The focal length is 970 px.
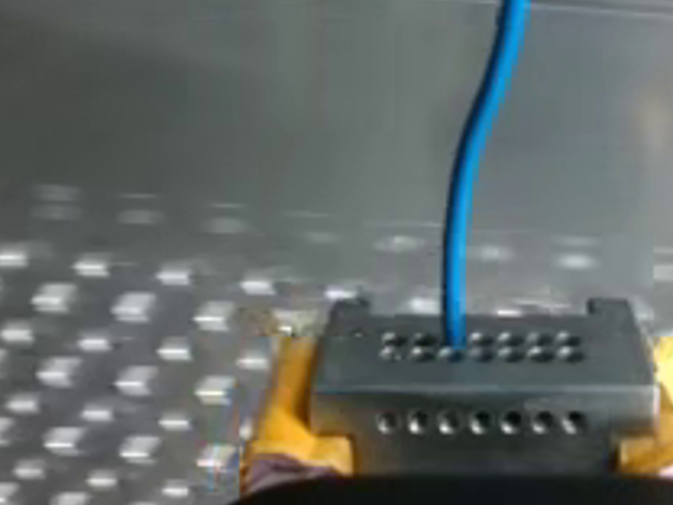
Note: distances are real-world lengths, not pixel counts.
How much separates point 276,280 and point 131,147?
0.043 meters

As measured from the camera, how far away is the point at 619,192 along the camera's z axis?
7.85 inches

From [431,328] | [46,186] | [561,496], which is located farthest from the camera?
[46,186]

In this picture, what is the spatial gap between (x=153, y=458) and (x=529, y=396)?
0.162 m

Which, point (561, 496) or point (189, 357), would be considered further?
point (189, 357)

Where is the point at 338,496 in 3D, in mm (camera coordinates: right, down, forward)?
(0, 21, 83)

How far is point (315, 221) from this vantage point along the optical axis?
21.9 centimetres

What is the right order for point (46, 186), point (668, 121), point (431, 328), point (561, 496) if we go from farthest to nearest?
1. point (46, 186)
2. point (668, 121)
3. point (431, 328)
4. point (561, 496)

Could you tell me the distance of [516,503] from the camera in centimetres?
8.0

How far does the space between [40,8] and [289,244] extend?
7.2 centimetres

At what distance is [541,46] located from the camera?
0.630ft

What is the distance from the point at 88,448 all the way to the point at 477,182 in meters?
0.124

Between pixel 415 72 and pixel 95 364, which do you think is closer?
pixel 415 72

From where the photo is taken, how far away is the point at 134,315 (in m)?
0.241

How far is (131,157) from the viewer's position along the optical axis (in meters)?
0.224

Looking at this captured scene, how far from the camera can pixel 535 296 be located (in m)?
0.214

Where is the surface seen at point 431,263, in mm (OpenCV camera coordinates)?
(21, 3, 217)

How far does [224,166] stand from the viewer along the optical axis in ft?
0.721

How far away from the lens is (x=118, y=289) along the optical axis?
0.239 m

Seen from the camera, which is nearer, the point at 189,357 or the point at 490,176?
the point at 490,176

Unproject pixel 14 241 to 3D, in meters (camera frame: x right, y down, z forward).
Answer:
(-0.074, -0.003, 0.240)

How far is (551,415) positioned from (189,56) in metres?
0.129
